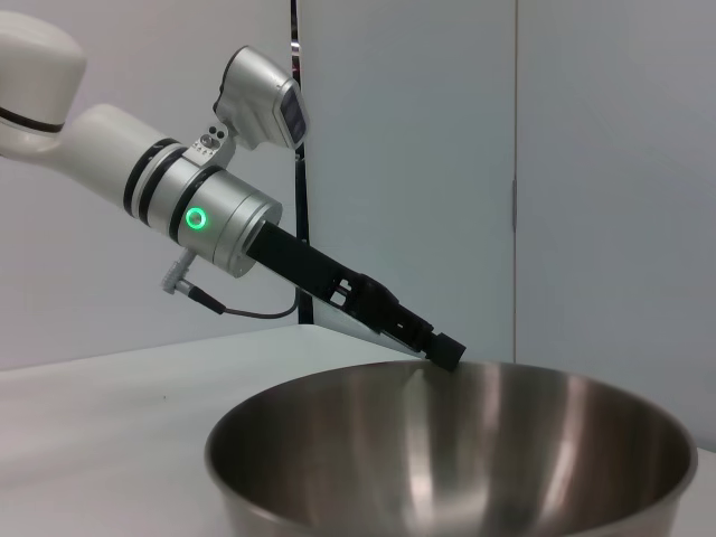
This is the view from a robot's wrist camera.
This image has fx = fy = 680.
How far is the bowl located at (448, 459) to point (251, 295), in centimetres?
57.3 centimeters

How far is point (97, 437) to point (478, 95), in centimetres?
46.2 centimeters

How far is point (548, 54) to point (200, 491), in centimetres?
45.0 centimeters

